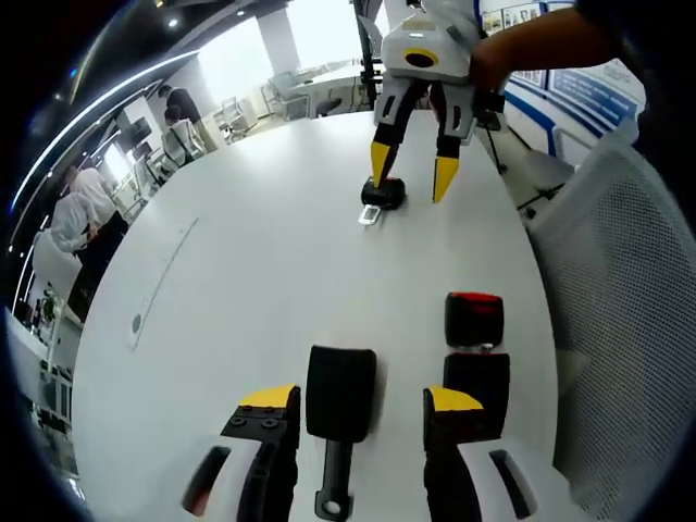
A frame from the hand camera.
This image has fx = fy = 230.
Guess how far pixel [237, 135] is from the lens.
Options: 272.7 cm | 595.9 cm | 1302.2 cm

272.7 cm

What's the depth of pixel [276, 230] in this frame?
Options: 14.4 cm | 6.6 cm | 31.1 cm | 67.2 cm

31.1 cm

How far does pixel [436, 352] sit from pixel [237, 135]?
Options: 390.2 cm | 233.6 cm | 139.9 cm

390.2 cm

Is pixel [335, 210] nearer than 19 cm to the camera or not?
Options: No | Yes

No

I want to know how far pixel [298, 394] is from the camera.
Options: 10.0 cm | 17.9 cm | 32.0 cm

10.0 cm

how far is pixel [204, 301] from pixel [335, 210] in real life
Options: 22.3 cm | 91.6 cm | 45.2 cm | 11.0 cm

22.3 cm

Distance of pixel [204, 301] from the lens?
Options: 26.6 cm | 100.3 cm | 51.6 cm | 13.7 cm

26.6 cm

